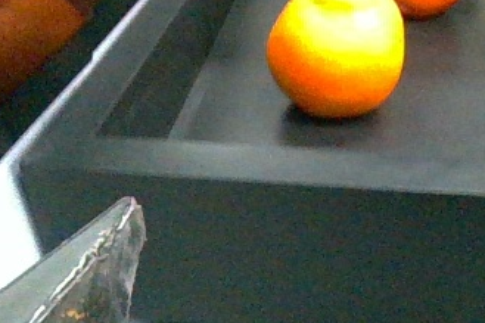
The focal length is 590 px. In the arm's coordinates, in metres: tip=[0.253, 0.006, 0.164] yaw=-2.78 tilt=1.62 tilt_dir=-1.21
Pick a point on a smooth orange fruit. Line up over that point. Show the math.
Smooth orange fruit: at (338, 44)
Where the gripper would land: below the image
Offset right in the image ≈ 0.003 m
Offset up in the image ≈ 0.248 m
Image right, in the arm's axes = (cos(yaw), sin(yaw)) = (cos(-2.78), sin(-2.78)) = (-0.935, -0.354)
Image up, in the arm's axes = (-sin(yaw), cos(yaw)) = (0.354, -0.935)
Move = offset right · image right + offset up · image up = 0.003 · (-0.935, -0.354) + 0.248 · (0.354, -0.935) = (0.085, -0.233) m
Goal = tip + move = (0.253, 0.006) + (0.085, -0.233) = (0.338, -0.227) m
Length of the move = √(0.085² + (-0.233)²) = 0.248 m
Lined up before the move (within 0.02 m)? 0.248 ≥ 0.02, so no
